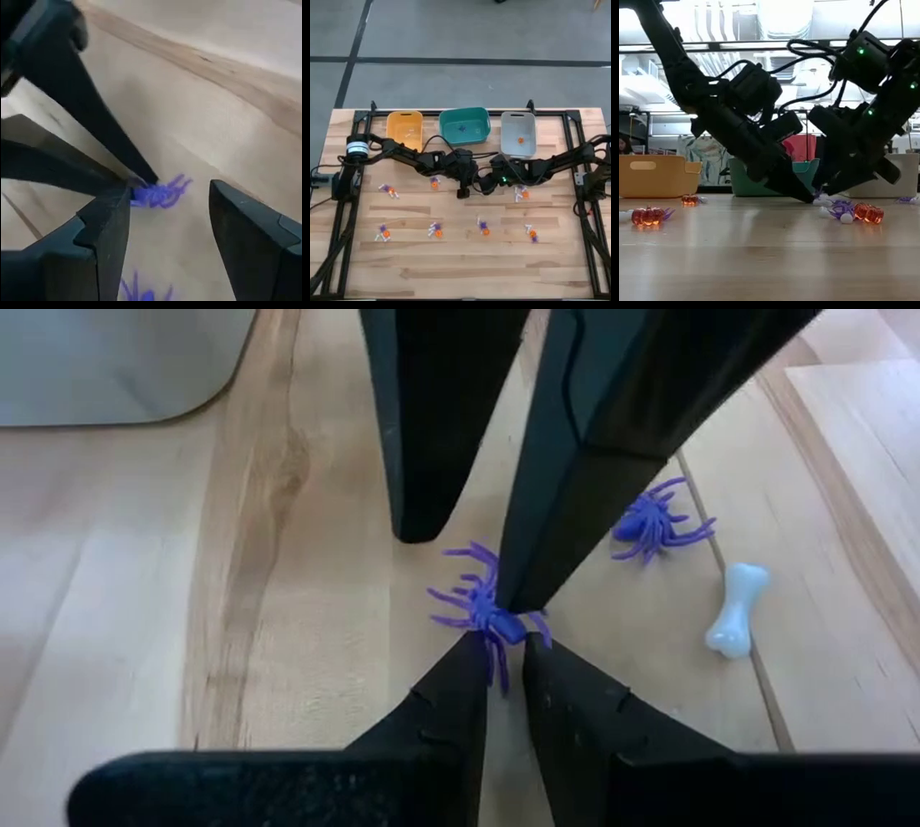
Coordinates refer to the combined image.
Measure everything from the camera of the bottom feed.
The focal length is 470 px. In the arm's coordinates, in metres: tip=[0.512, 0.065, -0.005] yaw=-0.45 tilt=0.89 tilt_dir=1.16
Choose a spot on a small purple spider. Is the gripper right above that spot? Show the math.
Small purple spider: at (483, 609)
Spot straight below the gripper: (506, 653)
Error right in the picture ≈ -0.006 m
Error up in the picture ≈ 0.012 m
Picture right, in the arm's axes = (cos(yaw), sin(yaw)) = (cos(-0.45), sin(-0.45)) = (0.900, -0.435)
Picture up, in the arm's axes = (-sin(yaw), cos(yaw)) = (0.435, 0.900)
Move = error right × picture right + error up × picture up = -0.006 × (0.900, -0.435) + 0.012 × (0.435, 0.900) = (0.000, 0.013) m
Target = tip + move = (0.512, 0.065) + (0.000, 0.013) = (0.512, 0.078) m
Length of the move = √(0.000² + 0.013²) = 0.013 m
Lined up (within 0.02 m)? 0.013 < 0.02, so yes
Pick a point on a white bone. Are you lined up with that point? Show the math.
White bone: at (733, 609)
Spot straight below the gripper: (506, 653)
Error right in the picture ≈ 0.055 m
Error up in the picture ≈ 0.009 m
Picture right, in the arm's axes = (cos(yaw), sin(yaw)) = (cos(-0.45), sin(-0.45)) = (0.900, -0.435)
Picture up, in the arm's axes = (-sin(yaw), cos(yaw)) = (0.435, 0.900)
Move = error right × picture right + error up × picture up = 0.055 × (0.900, -0.435) + 0.009 × (0.435, 0.900) = (0.053, -0.016) m
Target = tip + move = (0.512, 0.065) + (0.053, -0.016) = (0.565, 0.049) m
Length of the move = √(0.053² + (-0.016)²) = 0.055 m
Lined up (within 0.02 m)? 0.055 ≥ 0.02, so no
